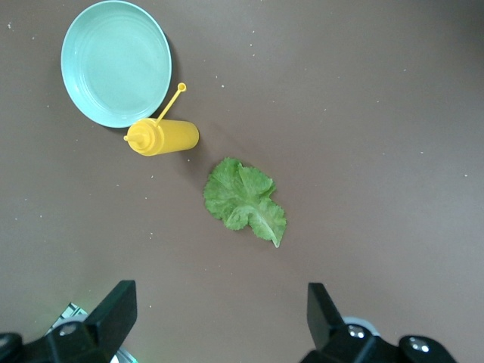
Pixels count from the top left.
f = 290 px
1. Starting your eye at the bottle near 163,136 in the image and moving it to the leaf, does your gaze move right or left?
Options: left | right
right
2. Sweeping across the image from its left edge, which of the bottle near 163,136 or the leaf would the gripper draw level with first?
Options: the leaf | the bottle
the bottle
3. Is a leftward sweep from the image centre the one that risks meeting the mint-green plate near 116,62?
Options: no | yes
yes
